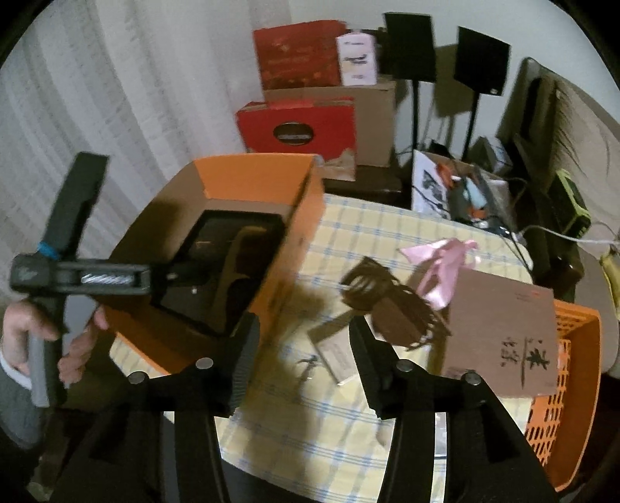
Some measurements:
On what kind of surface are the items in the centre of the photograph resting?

They are resting on a table covered with a pale yellow, white and blue checked cloth.

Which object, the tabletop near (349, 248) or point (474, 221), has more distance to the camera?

point (474, 221)

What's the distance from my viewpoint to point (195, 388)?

6.2 cm

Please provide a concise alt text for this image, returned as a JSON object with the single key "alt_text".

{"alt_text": "A cluttered table with a checked cloth, an open orange box and assorted items, seen from a gripper camera while a hand holds a similar device at the left."}

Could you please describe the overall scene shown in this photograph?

The photograph shows an indoor space in which a table holds an open box with a dark object inside, a brown cardboard box, a pink ribbon and other small items. A hand at the left holds a dark handheld device, and the black jaws of a gripper appear at the bottom. Red boxes, two black panels on stands and a pale curtain are visible in the background.

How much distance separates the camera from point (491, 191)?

50.4 cm

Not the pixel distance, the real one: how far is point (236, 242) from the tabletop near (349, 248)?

15.2 cm

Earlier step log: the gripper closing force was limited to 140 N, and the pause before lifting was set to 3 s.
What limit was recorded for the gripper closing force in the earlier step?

140 N

